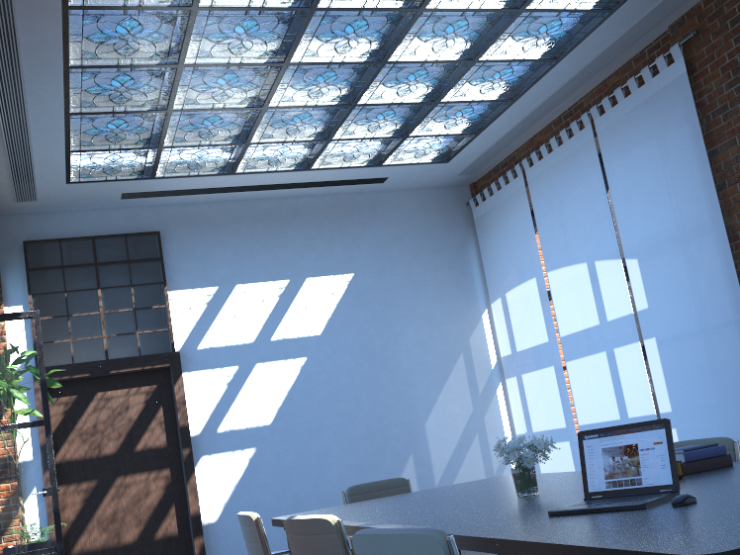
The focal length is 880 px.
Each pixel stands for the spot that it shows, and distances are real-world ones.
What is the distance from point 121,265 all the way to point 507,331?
4171 millimetres

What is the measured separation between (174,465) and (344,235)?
10.0ft

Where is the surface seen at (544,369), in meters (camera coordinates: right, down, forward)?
(1.78, 0.94, 8.99)

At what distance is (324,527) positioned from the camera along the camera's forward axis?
361 cm

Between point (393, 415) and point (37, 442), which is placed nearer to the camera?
point (37, 442)

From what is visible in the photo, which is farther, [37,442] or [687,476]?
[37,442]

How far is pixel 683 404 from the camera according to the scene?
706 cm

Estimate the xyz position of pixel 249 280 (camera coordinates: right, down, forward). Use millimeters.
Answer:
(-1270, 32, 9233)

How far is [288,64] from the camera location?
6471 millimetres

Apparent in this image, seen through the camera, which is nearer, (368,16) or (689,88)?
(368,16)

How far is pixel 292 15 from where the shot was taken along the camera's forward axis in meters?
5.79

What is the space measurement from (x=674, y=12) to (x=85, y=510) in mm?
6721

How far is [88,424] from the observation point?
843cm

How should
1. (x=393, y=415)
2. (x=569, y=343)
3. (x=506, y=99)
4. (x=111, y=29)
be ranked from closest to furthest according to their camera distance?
(x=111, y=29) < (x=506, y=99) < (x=569, y=343) < (x=393, y=415)

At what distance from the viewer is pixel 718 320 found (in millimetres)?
6604

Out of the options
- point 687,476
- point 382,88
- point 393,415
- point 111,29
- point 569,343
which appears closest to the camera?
point 687,476

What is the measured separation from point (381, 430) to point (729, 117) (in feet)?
15.4

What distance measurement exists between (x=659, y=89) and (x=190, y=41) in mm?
3659

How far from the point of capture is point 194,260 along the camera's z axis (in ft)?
29.8

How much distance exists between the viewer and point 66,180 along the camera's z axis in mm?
7985

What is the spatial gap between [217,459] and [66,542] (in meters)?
1.59

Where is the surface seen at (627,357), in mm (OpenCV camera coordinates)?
(2244, 700, 7679)

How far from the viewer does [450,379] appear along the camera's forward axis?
9691 mm
